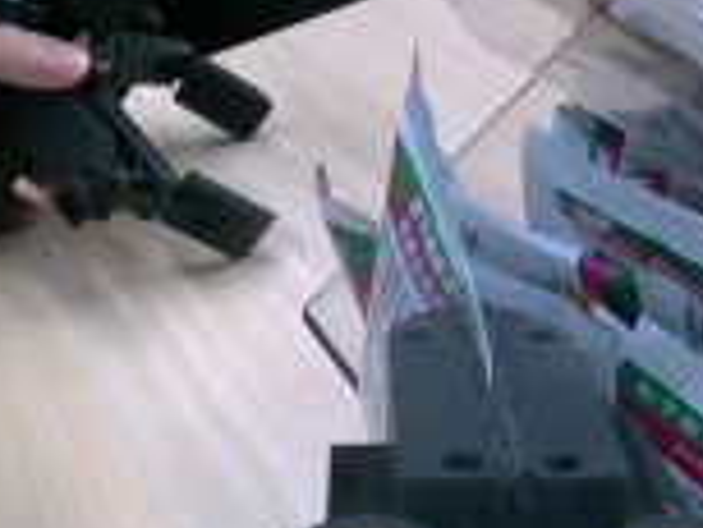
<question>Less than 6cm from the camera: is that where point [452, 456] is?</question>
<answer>nope</answer>
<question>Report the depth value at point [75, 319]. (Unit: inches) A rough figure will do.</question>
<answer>about 15in</answer>
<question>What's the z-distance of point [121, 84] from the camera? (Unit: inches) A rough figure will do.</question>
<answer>about 17in</answer>
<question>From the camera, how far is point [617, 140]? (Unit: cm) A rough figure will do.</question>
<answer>about 19cm</answer>
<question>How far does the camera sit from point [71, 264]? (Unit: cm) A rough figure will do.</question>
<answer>about 42cm</answer>
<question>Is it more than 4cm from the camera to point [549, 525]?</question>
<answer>yep</answer>
